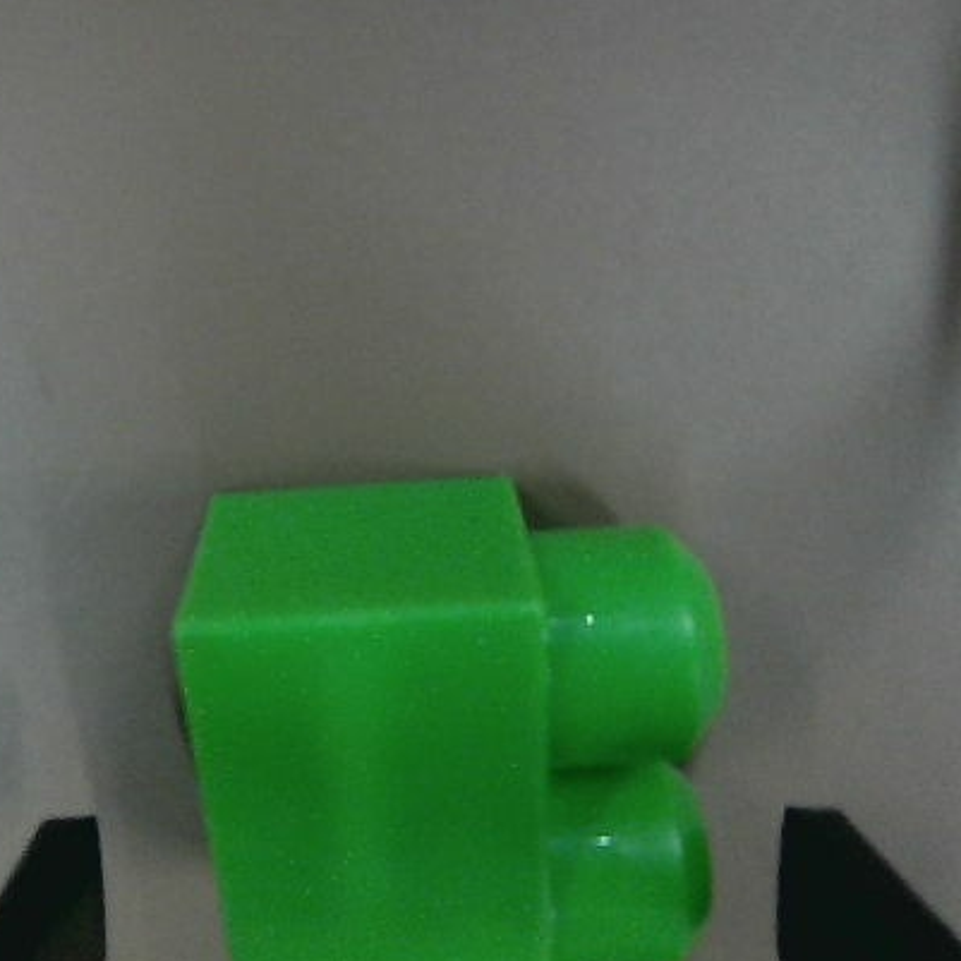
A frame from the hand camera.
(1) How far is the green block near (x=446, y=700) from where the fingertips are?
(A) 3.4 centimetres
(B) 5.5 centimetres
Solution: (B) 5.5 centimetres
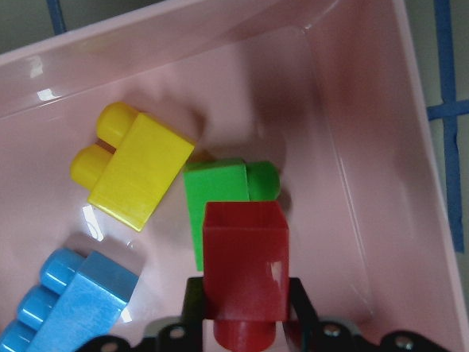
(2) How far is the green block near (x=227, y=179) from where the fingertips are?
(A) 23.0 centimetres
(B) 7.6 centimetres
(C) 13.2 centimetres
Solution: (B) 7.6 centimetres
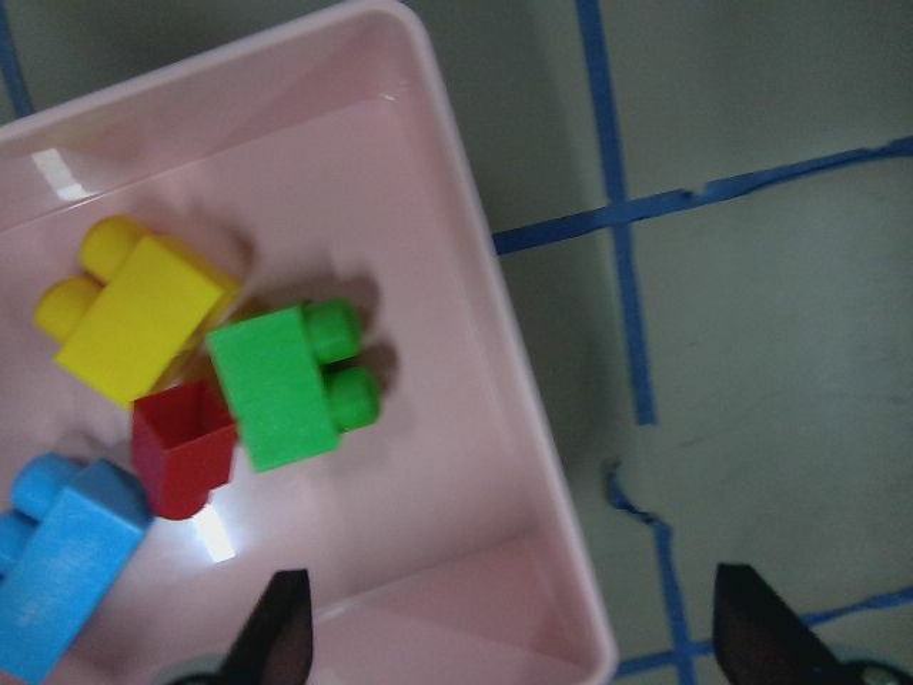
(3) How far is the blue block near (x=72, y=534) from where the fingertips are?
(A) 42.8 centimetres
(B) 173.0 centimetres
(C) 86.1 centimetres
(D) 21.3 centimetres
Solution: (D) 21.3 centimetres
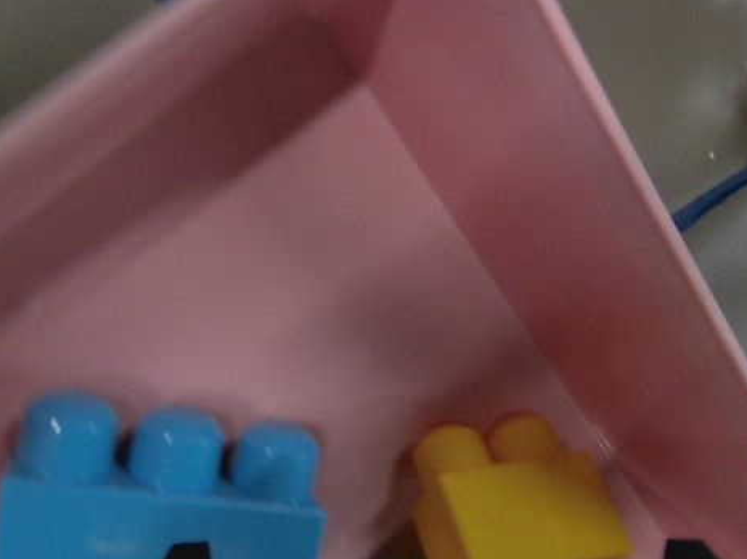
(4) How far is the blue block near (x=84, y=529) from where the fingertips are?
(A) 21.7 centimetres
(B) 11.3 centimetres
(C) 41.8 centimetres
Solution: (B) 11.3 centimetres
